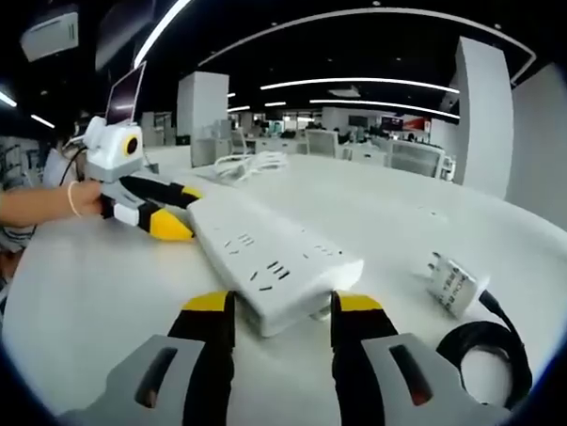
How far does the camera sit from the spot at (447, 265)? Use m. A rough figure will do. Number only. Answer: 0.11
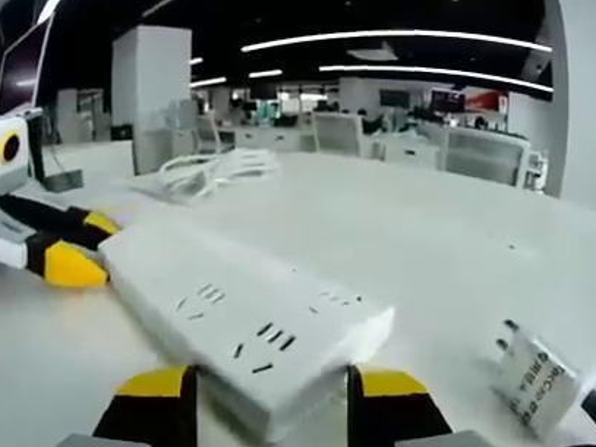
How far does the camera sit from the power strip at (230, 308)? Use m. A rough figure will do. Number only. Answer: 0.14
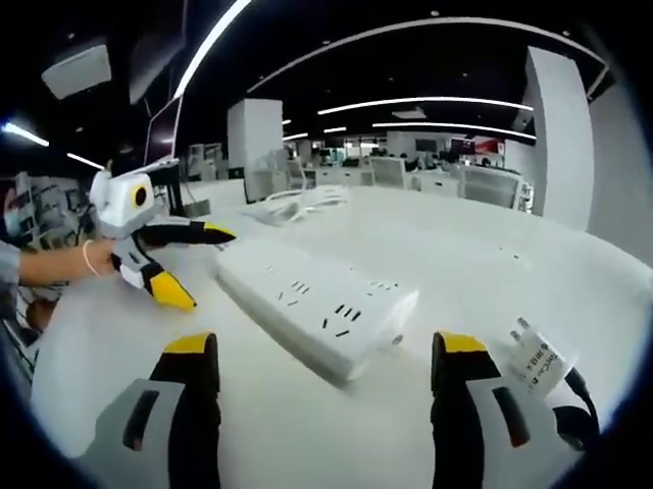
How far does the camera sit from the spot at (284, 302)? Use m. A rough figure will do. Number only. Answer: 0.16
